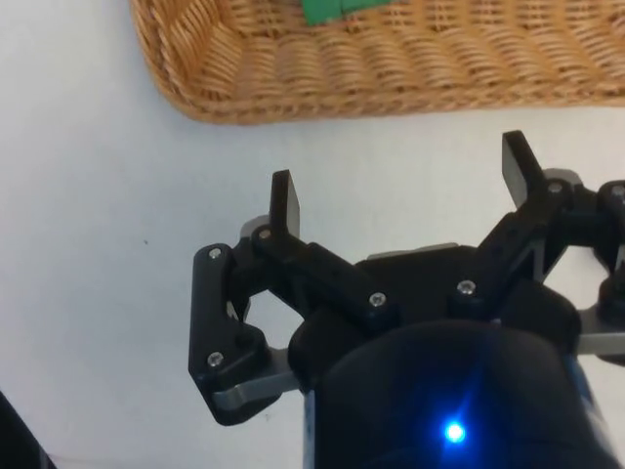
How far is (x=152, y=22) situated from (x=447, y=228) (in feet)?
0.829

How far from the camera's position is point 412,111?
0.313 metres

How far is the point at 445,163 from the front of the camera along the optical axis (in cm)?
40.6

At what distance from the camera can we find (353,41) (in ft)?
1.097

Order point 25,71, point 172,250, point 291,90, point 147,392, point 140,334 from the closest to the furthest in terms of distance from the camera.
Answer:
point 291,90, point 25,71, point 172,250, point 140,334, point 147,392

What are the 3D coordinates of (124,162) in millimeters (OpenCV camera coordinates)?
(-126, -55, 396)

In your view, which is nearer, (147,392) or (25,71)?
(25,71)

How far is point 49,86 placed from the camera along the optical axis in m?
0.363

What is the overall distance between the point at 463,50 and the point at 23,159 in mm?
284

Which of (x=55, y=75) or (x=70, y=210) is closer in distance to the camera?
(x=55, y=75)

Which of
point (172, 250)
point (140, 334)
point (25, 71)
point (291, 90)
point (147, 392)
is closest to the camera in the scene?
point (291, 90)

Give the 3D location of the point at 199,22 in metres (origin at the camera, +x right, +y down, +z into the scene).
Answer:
(-0.060, -0.116, 0.312)

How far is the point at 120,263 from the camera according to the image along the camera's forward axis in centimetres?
44.6

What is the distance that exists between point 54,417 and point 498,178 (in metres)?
0.439

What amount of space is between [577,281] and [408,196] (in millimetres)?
166

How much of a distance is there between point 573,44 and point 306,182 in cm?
18.2

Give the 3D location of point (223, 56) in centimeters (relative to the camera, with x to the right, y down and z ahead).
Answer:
(-4.9, -10.2, 32.3)

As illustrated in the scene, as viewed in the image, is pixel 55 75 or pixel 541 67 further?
pixel 55 75

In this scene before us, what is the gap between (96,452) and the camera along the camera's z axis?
581 mm

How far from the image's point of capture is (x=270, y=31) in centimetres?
33.4

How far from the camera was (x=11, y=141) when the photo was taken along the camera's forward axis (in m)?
0.384

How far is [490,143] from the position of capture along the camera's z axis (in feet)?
1.308

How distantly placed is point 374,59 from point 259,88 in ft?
0.217
